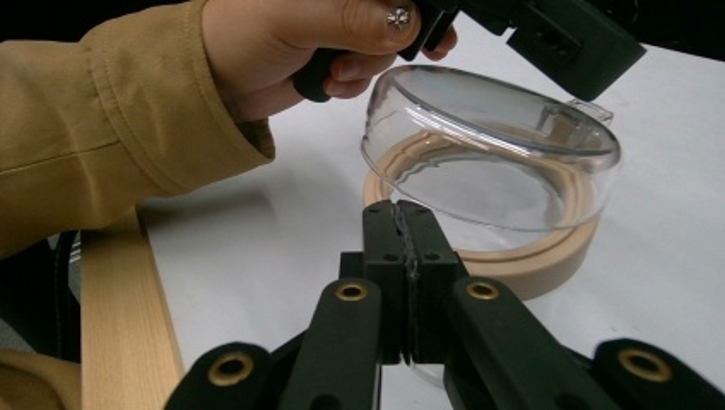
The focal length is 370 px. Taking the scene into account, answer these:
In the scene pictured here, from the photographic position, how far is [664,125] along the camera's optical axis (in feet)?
0.94

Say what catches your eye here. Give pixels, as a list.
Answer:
- clear container (488, 146)

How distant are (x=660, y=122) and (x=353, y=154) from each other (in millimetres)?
244

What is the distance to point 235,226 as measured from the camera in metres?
0.26

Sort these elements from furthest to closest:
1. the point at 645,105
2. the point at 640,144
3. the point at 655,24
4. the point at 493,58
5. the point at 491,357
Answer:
1. the point at 655,24
2. the point at 493,58
3. the point at 645,105
4. the point at 640,144
5. the point at 491,357

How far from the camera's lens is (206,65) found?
0.597 feet

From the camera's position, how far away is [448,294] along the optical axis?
0.240 feet

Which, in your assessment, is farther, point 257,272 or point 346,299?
point 257,272

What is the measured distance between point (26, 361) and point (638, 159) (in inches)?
16.20

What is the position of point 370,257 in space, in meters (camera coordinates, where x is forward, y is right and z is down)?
(0.080, 0.002, 0.011)

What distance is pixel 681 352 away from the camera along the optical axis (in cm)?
16.9

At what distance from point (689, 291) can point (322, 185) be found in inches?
8.81

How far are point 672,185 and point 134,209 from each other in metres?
0.38

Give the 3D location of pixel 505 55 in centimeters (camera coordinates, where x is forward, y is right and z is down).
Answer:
(40.2, 15.6, -16.2)

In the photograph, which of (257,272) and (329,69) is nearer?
(329,69)

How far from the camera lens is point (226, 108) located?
208 mm

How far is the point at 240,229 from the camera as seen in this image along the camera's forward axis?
0.826 feet

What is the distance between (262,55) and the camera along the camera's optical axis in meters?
0.17
